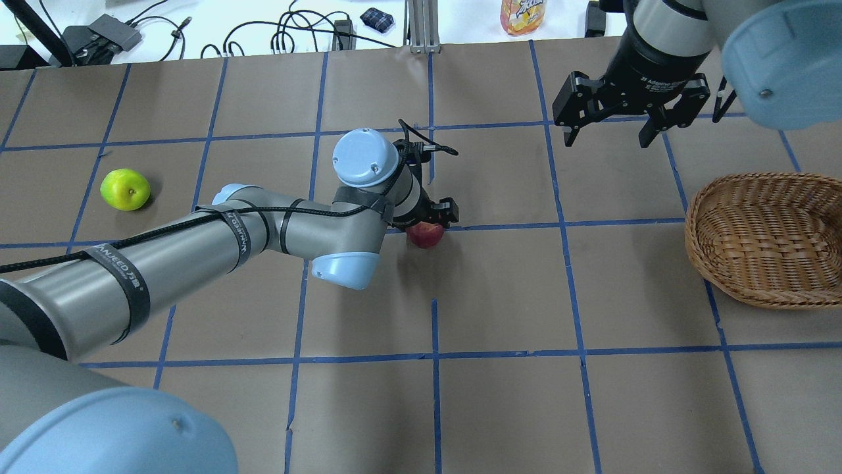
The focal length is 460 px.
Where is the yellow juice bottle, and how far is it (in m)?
(518, 18), 1.136 m
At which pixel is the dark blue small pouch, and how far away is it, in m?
(378, 20), 1.203 m
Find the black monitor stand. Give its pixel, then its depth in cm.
(12, 57), 117.6 cm
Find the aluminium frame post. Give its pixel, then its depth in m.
(421, 31), 1.008 m
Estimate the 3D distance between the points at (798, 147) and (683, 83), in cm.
69.9
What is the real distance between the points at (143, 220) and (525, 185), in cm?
77.3
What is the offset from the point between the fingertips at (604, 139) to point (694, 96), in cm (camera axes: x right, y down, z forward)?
5.5, -2.4, -9.3
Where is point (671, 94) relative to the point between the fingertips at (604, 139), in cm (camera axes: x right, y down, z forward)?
1.3, -1.5, -12.8
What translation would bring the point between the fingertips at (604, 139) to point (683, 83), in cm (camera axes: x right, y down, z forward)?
1.8, -2.2, -13.7
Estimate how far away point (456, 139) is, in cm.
96.2
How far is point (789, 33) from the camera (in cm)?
24.4
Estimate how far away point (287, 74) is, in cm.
106.4
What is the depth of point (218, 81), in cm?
107.2
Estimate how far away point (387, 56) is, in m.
1.078
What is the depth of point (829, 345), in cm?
75.6
